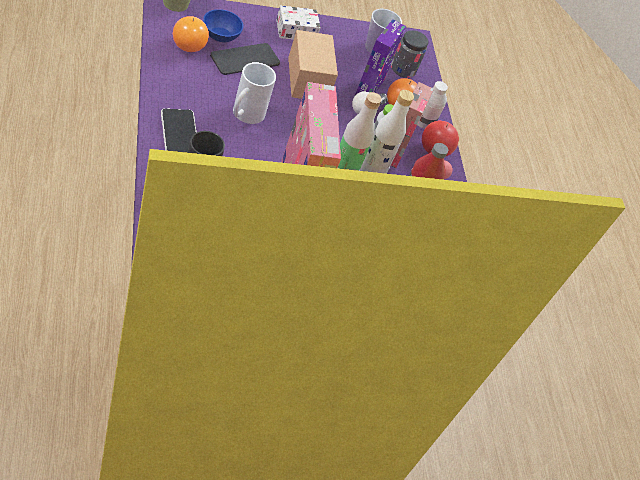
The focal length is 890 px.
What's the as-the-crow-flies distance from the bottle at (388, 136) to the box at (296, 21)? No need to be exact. My estimate is 0.5 m.
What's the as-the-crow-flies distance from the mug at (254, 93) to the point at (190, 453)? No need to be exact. My estimate is 0.8 m.
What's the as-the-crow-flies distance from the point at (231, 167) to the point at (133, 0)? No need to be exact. My estimate is 2.5 m.
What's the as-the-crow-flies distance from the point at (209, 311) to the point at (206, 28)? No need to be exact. My estimate is 0.8 m.
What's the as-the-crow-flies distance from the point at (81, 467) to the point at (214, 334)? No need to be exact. My estimate is 0.9 m.
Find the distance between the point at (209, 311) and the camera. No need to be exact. Maybe 1.6 m.
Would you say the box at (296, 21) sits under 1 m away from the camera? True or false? False.
